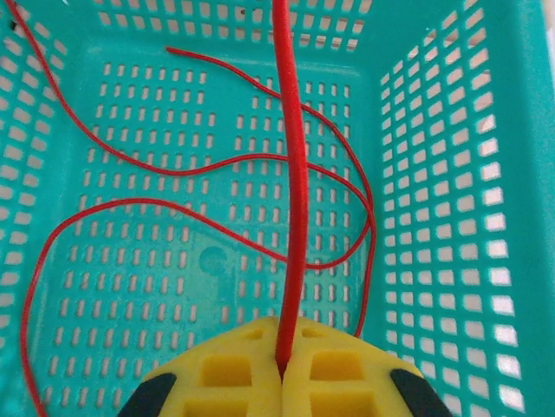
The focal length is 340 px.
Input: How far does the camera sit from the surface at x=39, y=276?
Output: 190 millimeters
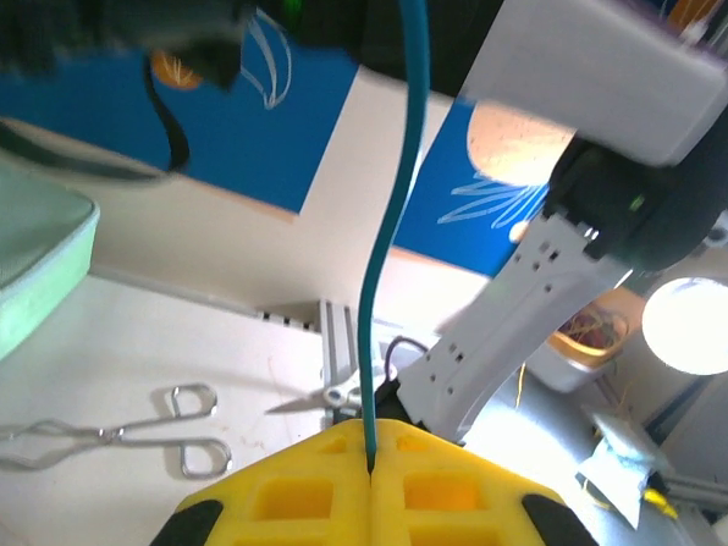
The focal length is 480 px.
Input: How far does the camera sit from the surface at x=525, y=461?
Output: 633 millimeters
